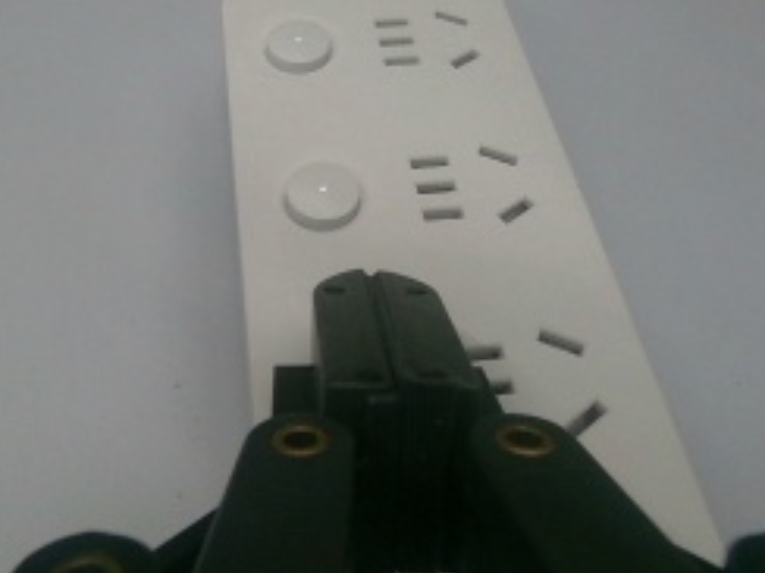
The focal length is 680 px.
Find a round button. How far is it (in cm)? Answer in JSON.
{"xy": [296, 42], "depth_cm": 14.4}
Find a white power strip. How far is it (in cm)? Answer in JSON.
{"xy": [402, 170], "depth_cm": 13.0}
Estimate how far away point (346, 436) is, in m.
0.07
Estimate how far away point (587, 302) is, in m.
0.12
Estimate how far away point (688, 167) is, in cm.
17.5
